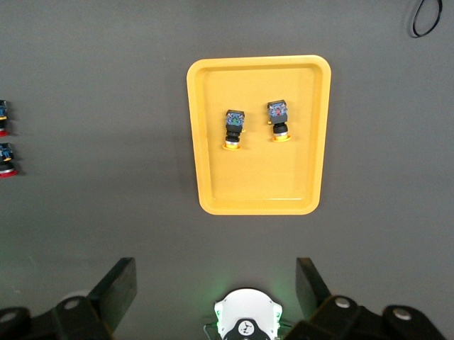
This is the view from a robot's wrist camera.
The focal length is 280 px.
Q: The yellow tray: how wide? Report lengths in cm.
A: 26.4 cm.
Q: what is distance of the yellow tray to the camera
Report lengths in cm.
A: 61.5 cm.
